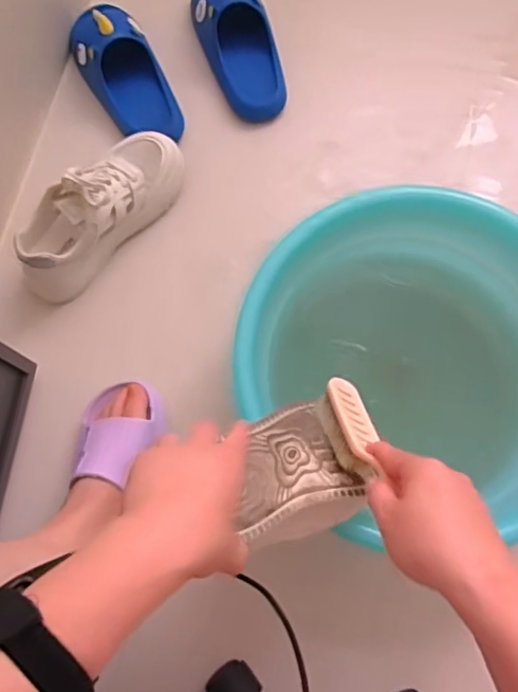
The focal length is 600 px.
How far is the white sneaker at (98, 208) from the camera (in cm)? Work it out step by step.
Edge pixels: (24, 281), (172, 139)
Real size across the line of sight ≈ 24.9 cm
Apparent size = √((172 - 24)² + (281 - 139)²) = 205 px
Distance = focal length · real size / apparent size = 600 · 24.9 / 205 = 72.9 cm
